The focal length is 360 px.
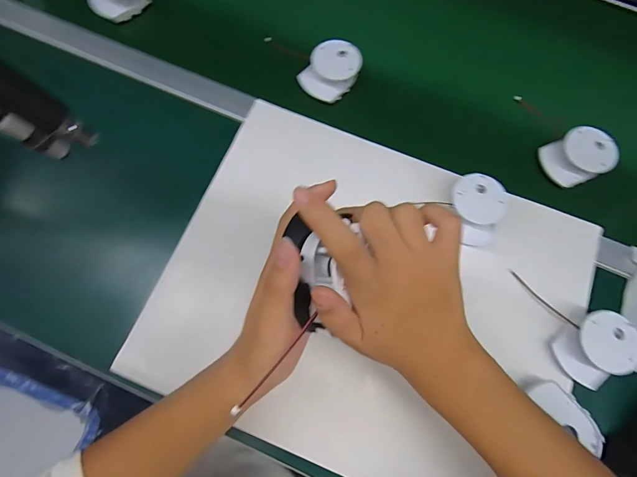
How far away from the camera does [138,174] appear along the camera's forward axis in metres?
0.695

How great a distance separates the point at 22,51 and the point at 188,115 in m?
0.288

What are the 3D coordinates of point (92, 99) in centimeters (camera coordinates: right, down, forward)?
(-36.2, -22.4, 57.2)

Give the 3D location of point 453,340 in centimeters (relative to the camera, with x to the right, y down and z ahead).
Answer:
(9.6, 7.2, 25.2)

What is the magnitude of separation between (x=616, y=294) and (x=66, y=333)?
859 mm

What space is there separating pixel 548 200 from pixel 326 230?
124.3 cm

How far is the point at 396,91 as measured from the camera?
972mm

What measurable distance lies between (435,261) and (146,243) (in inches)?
26.46

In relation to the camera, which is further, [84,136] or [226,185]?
[84,136]

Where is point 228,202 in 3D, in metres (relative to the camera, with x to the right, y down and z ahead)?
(-0.117, -0.047, 0.464)

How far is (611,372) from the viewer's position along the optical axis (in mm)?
378

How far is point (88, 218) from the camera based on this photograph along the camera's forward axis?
2.119 ft

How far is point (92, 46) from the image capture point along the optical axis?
69.2 cm

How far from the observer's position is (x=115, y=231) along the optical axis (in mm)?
694

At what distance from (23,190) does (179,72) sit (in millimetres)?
421

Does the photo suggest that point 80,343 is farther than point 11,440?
No

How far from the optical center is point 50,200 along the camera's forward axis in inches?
22.91

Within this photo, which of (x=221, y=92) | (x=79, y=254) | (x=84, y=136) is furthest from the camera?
(x=221, y=92)

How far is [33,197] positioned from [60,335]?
25.7cm

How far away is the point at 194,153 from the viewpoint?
76.7cm

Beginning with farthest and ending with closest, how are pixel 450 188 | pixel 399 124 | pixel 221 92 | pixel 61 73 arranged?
1. pixel 399 124
2. pixel 221 92
3. pixel 61 73
4. pixel 450 188

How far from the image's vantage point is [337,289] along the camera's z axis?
9.25 inches

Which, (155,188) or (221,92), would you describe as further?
(221,92)
